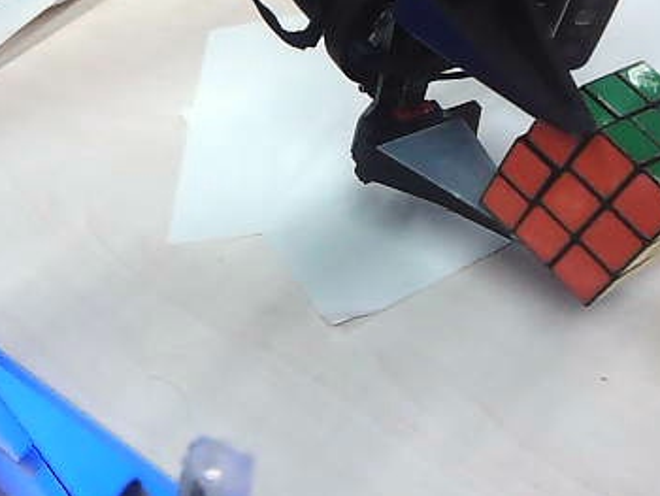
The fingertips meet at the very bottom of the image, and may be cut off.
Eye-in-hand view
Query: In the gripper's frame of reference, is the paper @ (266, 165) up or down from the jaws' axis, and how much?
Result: 6.8 inches down
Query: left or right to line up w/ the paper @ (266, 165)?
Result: right
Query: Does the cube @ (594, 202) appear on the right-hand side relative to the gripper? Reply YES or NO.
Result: YES
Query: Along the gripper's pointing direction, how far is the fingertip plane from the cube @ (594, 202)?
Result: 7.7 inches
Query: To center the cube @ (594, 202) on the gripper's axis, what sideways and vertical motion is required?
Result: 5.2 inches right / 3.7 inches down
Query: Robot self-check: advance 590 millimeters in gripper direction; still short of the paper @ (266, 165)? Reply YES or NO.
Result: NO
